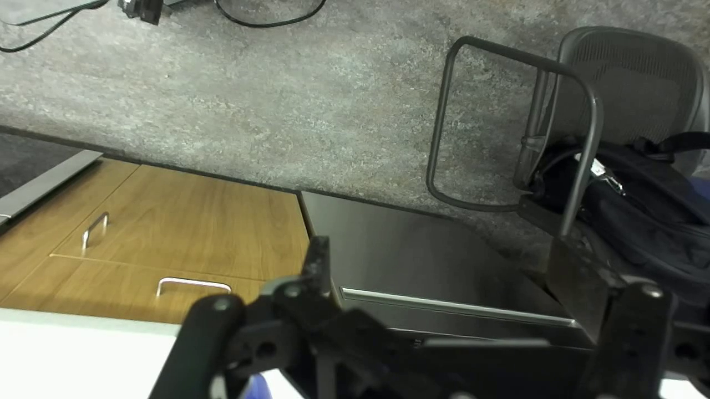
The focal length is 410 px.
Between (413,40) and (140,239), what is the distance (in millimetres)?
1015

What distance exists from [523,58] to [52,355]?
106.2cm

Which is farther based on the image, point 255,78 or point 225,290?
point 255,78

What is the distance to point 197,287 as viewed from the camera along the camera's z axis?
2.184ft

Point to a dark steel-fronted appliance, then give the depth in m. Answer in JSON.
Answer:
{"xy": [400, 249], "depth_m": 1.014}

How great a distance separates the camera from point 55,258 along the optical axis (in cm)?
63.7

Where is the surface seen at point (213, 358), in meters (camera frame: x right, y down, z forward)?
(-0.031, 0.035, 0.089)

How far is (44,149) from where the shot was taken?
1.004 meters

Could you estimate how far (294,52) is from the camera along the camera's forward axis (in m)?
1.266

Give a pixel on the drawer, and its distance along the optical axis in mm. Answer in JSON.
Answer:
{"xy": [127, 285], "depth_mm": 620}

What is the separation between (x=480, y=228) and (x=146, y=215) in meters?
1.204

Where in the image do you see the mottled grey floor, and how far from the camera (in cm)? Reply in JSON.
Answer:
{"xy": [333, 111], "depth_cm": 134.4}

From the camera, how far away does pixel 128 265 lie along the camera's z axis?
2.211 ft

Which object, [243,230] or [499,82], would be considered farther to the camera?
[499,82]

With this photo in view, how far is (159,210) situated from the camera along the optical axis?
89.9 centimetres

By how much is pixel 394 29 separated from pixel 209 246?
91.3cm

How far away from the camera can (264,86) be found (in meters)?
1.279

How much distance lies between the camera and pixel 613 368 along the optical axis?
7.9 centimetres

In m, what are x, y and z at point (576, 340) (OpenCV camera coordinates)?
(0.431, 0.275, 0.797)

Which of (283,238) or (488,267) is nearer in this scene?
(283,238)

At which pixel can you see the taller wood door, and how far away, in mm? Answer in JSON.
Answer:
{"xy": [200, 222], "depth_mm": 900}
